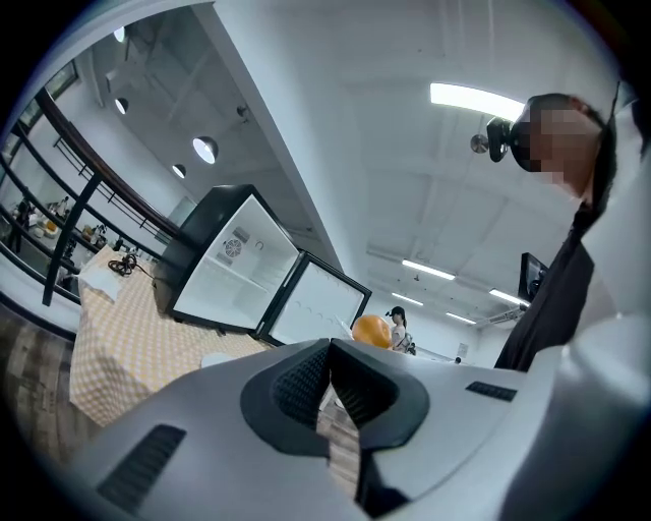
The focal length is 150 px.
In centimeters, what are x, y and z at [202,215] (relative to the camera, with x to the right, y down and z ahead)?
(-45.4, -16.9, 45.8)

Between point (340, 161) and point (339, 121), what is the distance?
1.960ft

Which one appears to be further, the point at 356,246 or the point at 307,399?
the point at 356,246

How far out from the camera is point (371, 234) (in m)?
4.31

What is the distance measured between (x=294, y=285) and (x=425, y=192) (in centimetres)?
310.4

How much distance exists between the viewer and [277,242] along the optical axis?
724 mm

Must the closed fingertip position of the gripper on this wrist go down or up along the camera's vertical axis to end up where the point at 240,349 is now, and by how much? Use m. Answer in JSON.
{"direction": "down", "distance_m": 0.260}

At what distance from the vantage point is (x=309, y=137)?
150.6 cm

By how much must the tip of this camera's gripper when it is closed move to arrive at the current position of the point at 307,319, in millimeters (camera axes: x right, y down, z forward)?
(-102, 218, 584)

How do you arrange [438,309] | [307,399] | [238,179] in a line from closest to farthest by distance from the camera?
1. [307,399]
2. [238,179]
3. [438,309]

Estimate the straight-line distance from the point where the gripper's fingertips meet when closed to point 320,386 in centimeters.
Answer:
4.2

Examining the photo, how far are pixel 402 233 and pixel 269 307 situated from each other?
389.2 cm

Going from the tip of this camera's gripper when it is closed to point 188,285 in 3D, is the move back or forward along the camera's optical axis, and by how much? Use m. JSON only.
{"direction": "forward", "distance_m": 0.239}

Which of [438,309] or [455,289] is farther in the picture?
[438,309]

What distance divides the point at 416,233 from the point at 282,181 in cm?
334.7

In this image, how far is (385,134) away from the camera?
6.558ft

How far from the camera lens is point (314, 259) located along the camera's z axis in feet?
2.50

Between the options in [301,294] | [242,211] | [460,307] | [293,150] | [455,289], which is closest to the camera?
[242,211]

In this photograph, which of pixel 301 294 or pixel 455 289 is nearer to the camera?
pixel 301 294

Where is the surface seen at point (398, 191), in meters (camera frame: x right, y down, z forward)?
(1.442, -1.427, 2.832)

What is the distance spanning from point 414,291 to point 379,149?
534.0 centimetres

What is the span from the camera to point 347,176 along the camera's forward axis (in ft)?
8.12

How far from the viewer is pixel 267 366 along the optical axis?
66 millimetres

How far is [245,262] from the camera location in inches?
28.94

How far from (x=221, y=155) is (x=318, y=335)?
4.12 m

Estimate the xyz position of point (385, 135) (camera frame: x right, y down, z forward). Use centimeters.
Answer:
(93.5, -205.4, 201.4)

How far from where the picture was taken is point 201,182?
133.75 inches
